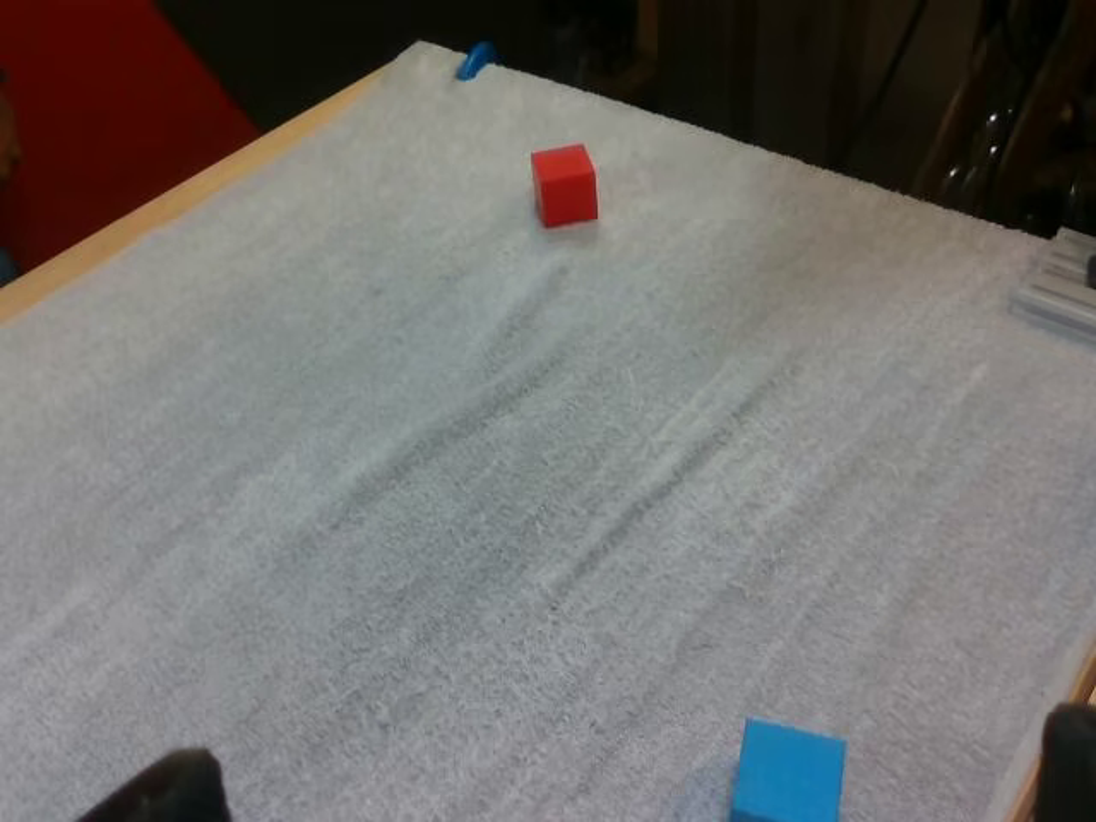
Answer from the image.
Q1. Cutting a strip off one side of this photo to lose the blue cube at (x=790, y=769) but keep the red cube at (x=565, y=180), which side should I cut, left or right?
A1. right

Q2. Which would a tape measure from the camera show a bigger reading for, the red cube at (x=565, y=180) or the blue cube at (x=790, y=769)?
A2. the red cube

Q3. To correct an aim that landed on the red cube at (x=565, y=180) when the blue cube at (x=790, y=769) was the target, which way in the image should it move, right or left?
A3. right

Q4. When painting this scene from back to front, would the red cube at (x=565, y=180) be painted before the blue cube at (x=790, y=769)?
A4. yes

